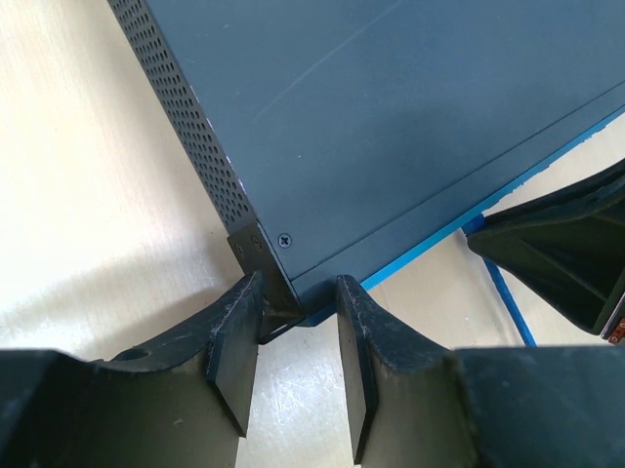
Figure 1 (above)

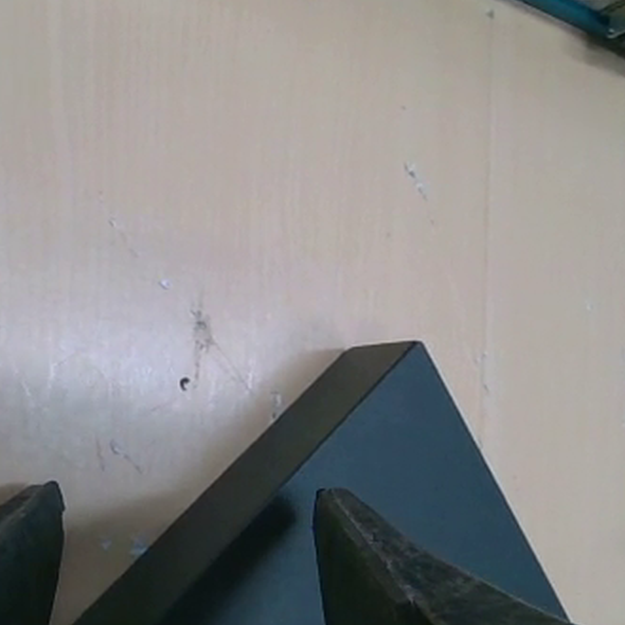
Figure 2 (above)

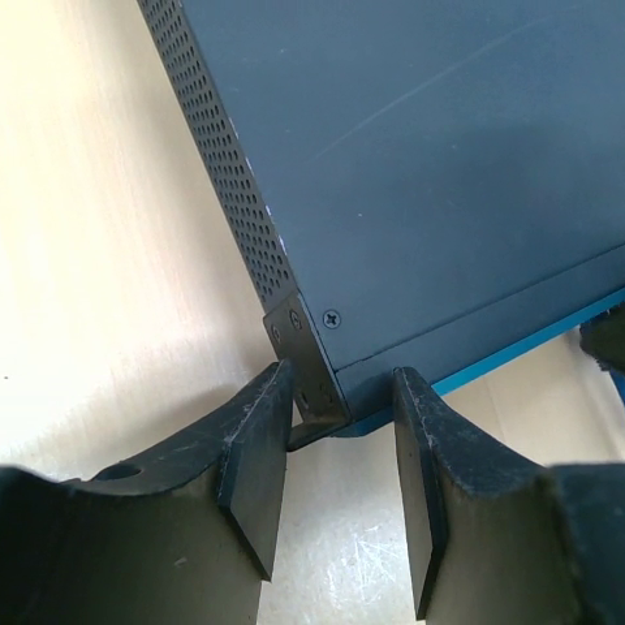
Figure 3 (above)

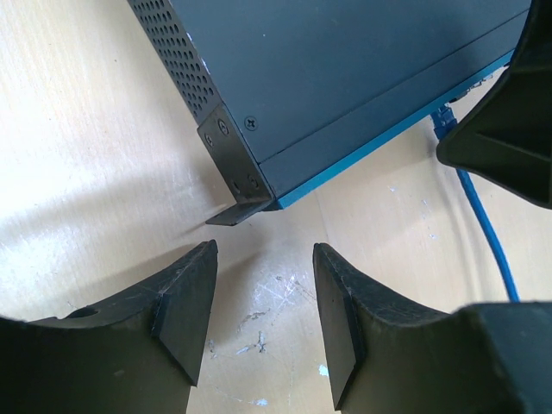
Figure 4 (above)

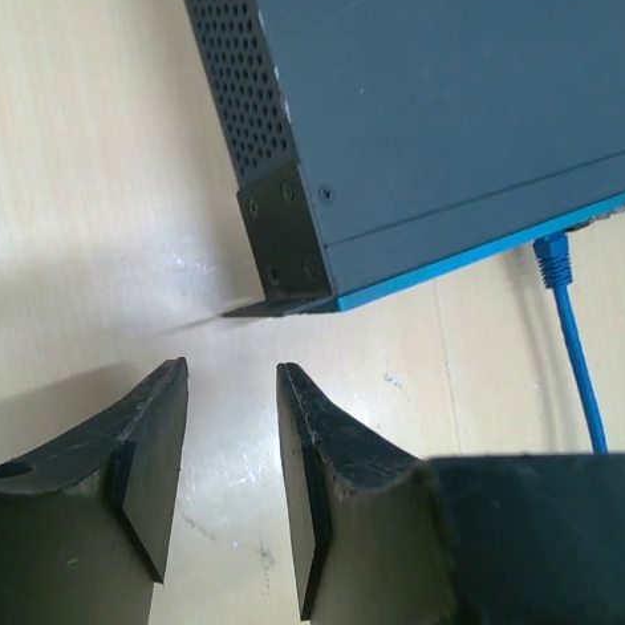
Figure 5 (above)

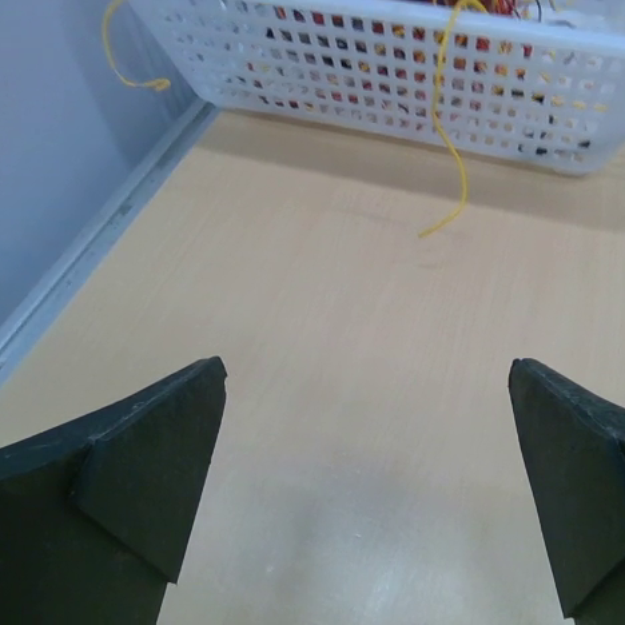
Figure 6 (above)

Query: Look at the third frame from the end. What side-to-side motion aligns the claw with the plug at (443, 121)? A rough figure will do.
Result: 106 mm right
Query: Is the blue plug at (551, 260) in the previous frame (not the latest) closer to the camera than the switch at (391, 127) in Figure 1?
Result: no
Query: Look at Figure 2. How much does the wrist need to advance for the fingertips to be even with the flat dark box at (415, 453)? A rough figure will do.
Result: 30 mm
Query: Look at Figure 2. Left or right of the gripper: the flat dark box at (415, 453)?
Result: right
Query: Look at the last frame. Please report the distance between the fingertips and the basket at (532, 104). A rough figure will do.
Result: 194 mm
